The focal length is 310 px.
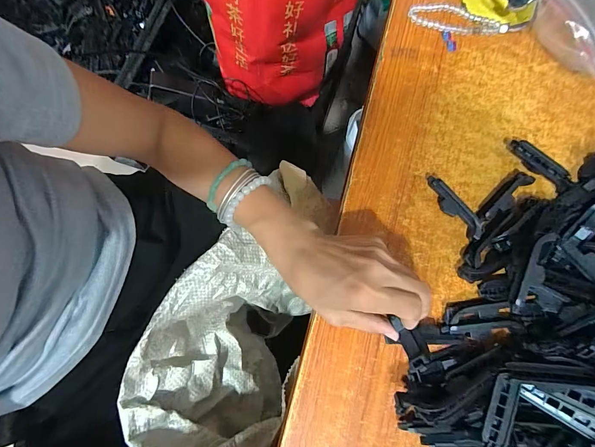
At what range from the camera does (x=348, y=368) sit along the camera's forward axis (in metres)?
0.28

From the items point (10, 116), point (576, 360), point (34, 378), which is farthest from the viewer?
point (34, 378)

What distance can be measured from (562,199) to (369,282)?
24.4 cm

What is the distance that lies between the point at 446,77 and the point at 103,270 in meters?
0.42

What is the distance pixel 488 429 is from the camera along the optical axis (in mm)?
235

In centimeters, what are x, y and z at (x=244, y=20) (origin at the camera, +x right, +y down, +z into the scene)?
(-8.4, -32.2, 49.1)

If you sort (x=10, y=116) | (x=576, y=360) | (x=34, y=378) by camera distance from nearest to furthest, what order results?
(x=10, y=116)
(x=576, y=360)
(x=34, y=378)

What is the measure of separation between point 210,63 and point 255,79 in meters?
0.20

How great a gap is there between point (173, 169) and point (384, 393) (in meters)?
0.29

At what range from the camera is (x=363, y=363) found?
0.28m

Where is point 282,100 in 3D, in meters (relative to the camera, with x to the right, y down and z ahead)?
(-0.033, -0.266, 0.669)

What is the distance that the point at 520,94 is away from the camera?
1.145ft

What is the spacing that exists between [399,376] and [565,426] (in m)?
0.12

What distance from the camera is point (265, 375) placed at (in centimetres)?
47.2

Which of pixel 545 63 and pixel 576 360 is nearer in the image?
pixel 576 360

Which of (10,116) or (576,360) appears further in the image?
(576,360)

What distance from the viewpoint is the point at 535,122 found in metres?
0.34

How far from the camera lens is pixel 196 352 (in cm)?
40.1

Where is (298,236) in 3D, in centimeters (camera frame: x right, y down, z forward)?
(0.0, 1.1, 25.5)

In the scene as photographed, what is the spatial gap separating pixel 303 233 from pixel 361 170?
4.24 inches

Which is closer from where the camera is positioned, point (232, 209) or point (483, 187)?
point (232, 209)

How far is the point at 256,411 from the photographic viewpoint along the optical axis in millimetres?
423

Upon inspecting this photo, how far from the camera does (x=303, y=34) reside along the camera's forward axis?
1.708ft
